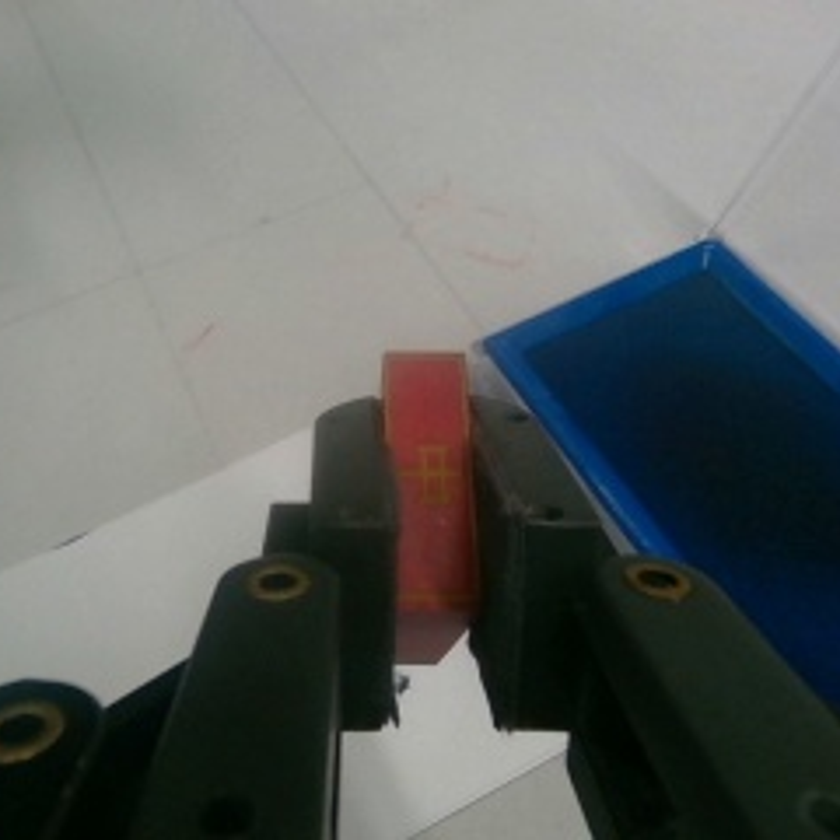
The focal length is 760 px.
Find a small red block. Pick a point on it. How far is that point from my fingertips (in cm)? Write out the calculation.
Where the fingertips would meet: at (411, 477), depth ≈ 11.2 cm
Small red block: at (428, 481), depth ≈ 9.4 cm
Ahead = object depth - fingertip depth = 9.4 - 11.2 = -1.8 cm
Right of the fingertips ≈ 0.1 cm
Down from the fingertips ≈ -0.1 cm
Total distance = √(ahead² + right² + down²) = √((-1.8)² + 0.1² + (-0.1)²) = 1.8 cm
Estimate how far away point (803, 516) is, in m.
0.182
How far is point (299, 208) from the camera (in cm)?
28.0
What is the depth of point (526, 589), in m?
0.077
